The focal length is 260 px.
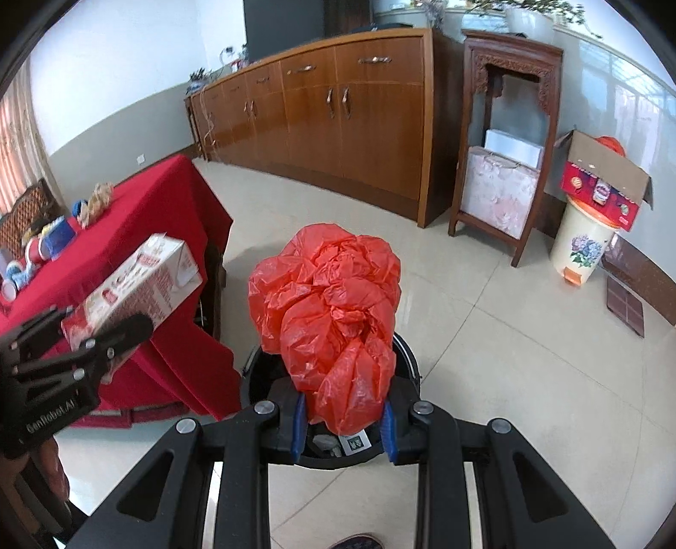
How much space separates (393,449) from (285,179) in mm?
1609

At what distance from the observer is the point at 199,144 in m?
2.283

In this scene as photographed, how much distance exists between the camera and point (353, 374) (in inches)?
3.41

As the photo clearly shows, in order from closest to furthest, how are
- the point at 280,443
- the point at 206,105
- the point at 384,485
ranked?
the point at 280,443 → the point at 384,485 → the point at 206,105

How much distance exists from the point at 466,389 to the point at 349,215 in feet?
2.699

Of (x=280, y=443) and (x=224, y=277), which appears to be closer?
(x=280, y=443)

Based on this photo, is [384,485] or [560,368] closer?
[384,485]

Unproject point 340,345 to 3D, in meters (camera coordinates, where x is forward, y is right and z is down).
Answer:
(0.094, 0.001, 0.026)

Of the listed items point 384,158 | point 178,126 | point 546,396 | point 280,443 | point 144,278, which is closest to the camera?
point 280,443

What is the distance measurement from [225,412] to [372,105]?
3.391ft

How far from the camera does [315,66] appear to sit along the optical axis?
85.9 centimetres

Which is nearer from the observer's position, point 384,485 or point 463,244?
point 384,485

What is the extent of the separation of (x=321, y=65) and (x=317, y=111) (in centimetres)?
22.6

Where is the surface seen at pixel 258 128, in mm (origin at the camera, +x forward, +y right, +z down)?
(1386, -487, -906)

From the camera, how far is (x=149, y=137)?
201.8 centimetres

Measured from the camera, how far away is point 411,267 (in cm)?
83.3

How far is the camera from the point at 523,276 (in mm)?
757

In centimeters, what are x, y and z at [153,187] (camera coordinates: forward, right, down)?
(39.8, -35.7, -17.5)

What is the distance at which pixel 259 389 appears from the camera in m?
0.356

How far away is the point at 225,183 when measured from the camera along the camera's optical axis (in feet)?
5.361

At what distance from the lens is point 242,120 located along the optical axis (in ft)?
4.747

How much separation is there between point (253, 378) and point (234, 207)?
1.169 metres

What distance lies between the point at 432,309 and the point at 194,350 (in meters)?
0.599
